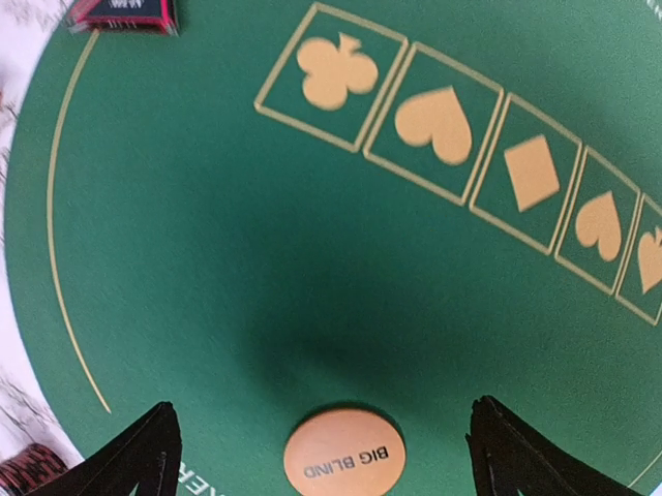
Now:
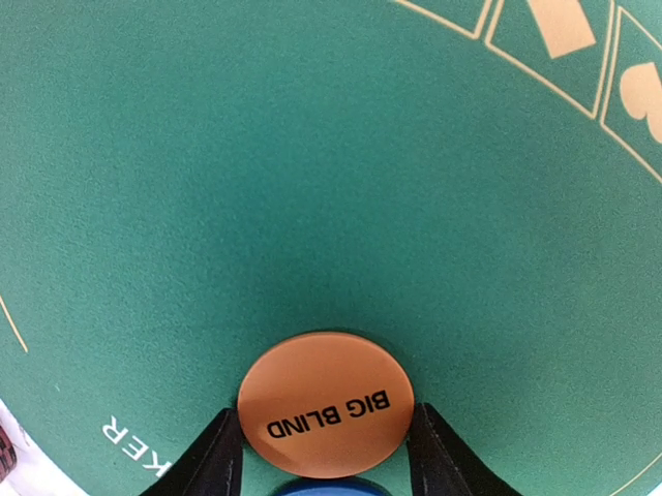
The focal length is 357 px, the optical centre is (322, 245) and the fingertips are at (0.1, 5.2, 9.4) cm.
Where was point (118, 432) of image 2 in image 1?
[184, 473]
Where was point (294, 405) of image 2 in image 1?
[322, 456]
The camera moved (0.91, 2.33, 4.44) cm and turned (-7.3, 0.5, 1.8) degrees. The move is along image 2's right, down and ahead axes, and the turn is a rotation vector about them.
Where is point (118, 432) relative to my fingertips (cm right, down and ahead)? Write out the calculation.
Same point in image 1: (184, 473)
Lens distortion: too large to triangulate
Depth by eye ≈ 9.5 cm
Right of the camera ≈ -6.8 cm
Down from the camera ≈ 6.3 cm
Offset = (right, down, depth) - fingertips = (-6.8, 6.3, 9.5) - (0.1, 5.2, 9.4) = (-6.9, 1.1, 0.1) cm
Would the fingertips close on that exact spot? no
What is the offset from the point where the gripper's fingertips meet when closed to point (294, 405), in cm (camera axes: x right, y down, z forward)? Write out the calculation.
Same point in image 1: (322, 456)
Lens distortion: too large to triangulate
Depth by eye ≈ 8.9 cm
Right of the camera ≈ -0.8 cm
Down from the camera ≈ 4.3 cm
Offset = (right, down, depth) - fingertips = (-0.8, 4.3, 8.9) - (0.1, 5.2, 9.4) = (-0.9, -0.9, -0.5) cm
Would the fingertips close on that exact spot? maybe
